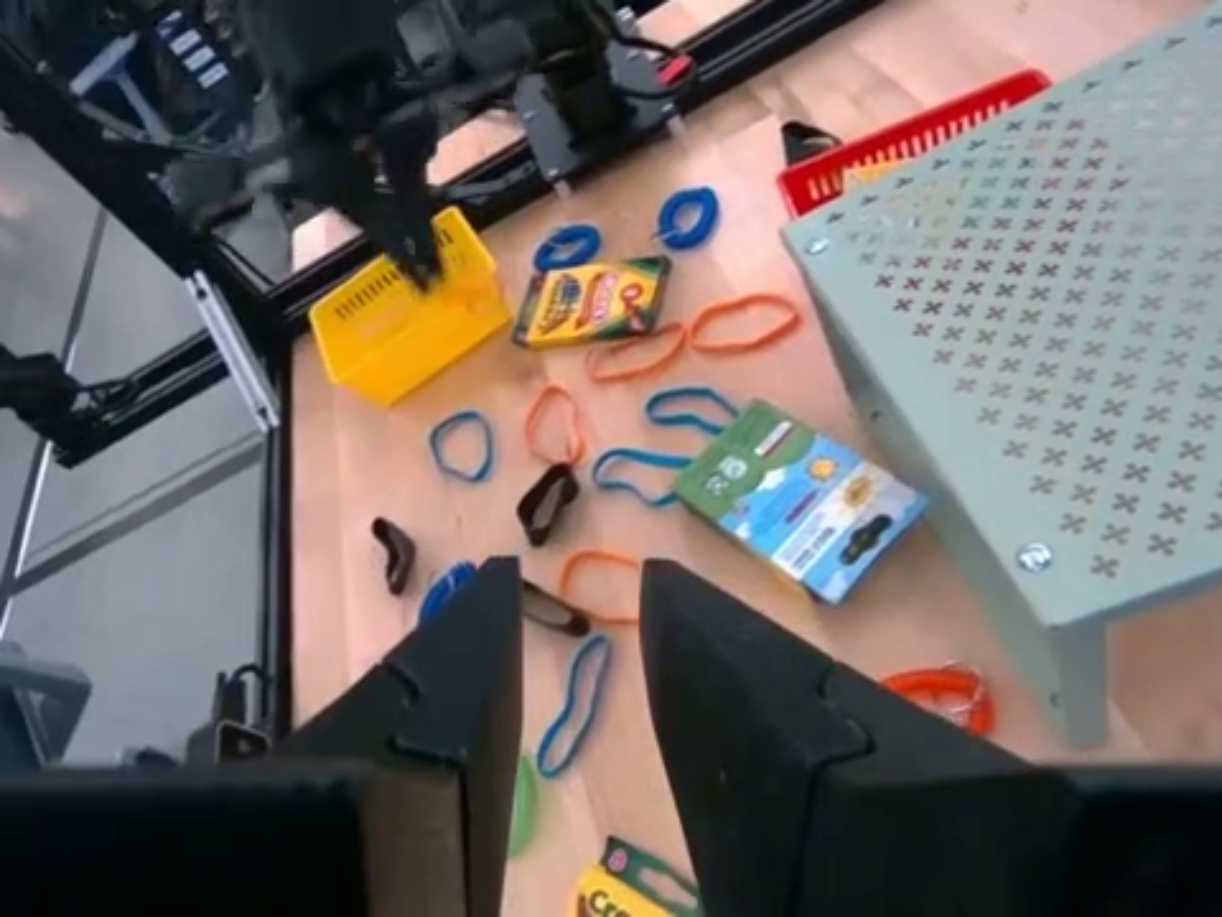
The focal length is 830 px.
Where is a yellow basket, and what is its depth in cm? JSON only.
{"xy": [418, 342], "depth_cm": 63.6}
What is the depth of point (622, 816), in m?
0.407
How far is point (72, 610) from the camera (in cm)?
216.5
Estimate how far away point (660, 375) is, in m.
0.554
